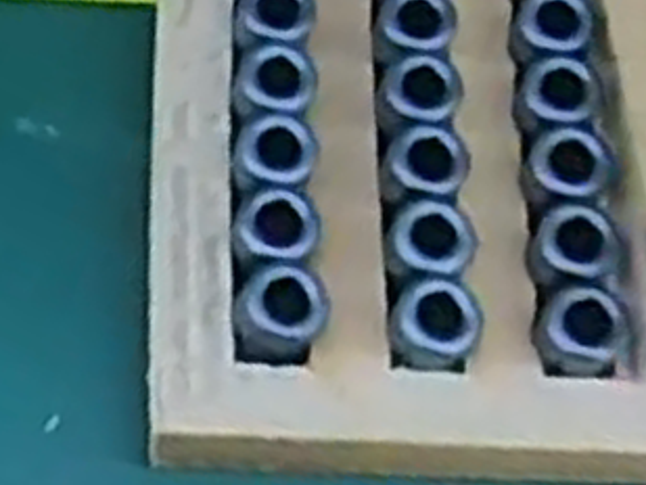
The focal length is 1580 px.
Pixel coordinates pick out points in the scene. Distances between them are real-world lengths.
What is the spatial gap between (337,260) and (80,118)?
0.243ft

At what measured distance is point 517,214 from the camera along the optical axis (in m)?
0.342

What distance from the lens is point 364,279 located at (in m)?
0.334

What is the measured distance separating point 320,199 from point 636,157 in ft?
0.215

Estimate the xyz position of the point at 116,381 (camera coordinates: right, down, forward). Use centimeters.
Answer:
(-4.5, 3.0, 34.0)

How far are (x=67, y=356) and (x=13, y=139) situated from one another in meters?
0.055

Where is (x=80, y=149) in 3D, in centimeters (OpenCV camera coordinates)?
(-5.6, -2.1, 36.2)

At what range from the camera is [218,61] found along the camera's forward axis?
351 millimetres

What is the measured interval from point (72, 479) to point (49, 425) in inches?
0.51

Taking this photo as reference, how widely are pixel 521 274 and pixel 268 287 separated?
0.056 m

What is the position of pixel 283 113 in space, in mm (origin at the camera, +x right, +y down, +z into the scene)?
(-8, -27, 334)

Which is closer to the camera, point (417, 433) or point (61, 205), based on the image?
point (417, 433)

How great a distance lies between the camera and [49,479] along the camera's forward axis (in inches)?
12.97

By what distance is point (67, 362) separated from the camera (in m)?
0.341

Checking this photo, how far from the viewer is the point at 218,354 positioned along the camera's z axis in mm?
320

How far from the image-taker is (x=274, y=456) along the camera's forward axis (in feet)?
1.041

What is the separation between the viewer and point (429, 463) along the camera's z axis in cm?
31.9

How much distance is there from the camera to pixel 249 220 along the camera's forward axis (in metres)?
0.326

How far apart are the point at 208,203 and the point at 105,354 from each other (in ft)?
0.132
